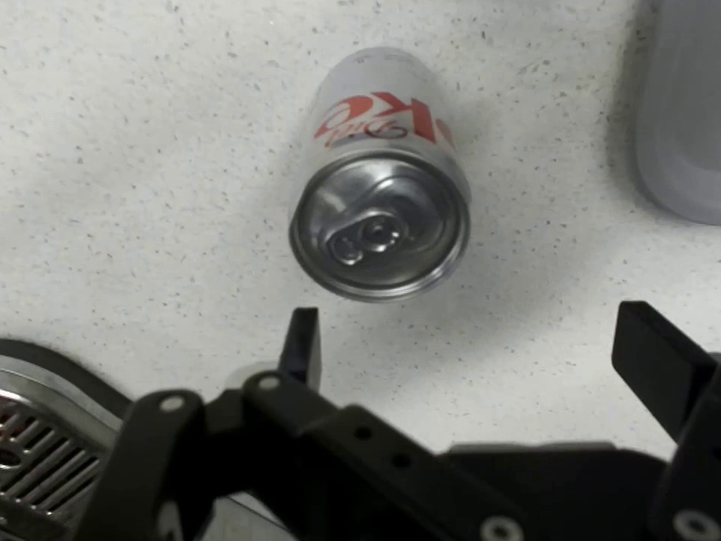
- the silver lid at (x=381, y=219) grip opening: 5.1 cm
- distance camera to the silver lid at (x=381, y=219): 15.9 cm
